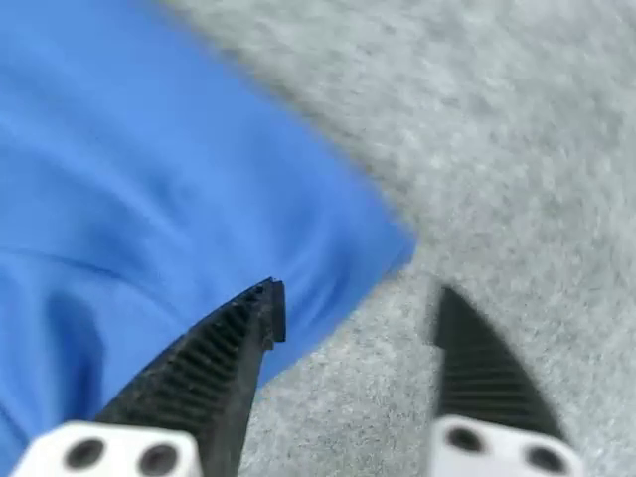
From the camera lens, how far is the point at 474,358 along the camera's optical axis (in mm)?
97

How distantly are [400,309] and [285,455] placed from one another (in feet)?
0.269

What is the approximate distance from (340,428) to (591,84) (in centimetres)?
17.5

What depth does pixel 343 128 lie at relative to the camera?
0.554 ft

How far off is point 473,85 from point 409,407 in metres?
0.138

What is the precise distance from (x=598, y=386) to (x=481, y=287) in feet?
0.267

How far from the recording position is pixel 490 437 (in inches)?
2.93

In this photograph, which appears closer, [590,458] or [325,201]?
[325,201]

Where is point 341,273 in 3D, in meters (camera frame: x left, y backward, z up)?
(-0.012, -0.181, -0.017)

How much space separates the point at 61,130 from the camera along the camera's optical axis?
15.6 centimetres

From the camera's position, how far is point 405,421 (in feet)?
0.664

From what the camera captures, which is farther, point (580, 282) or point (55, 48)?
point (580, 282)

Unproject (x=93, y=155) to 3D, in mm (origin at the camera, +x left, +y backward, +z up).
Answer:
(77, -160, 27)

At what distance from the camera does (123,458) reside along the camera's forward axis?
7.0 centimetres

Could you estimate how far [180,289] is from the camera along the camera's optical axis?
17.2cm

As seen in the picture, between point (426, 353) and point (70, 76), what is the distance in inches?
6.82

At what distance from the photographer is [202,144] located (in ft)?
0.537

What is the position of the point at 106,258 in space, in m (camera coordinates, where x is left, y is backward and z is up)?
(0.075, -0.165, -0.010)

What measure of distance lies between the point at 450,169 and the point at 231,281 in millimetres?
97

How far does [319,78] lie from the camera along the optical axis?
0.164m
